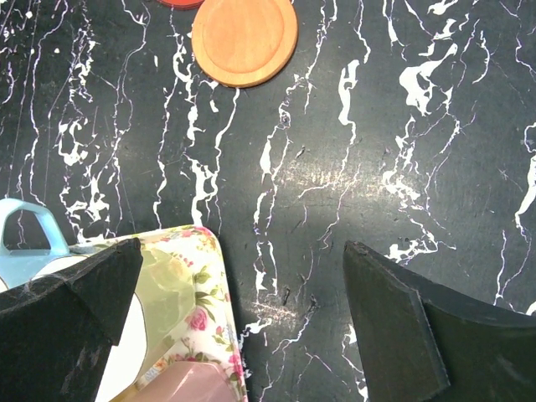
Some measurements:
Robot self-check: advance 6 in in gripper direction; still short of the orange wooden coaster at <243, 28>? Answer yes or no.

Yes

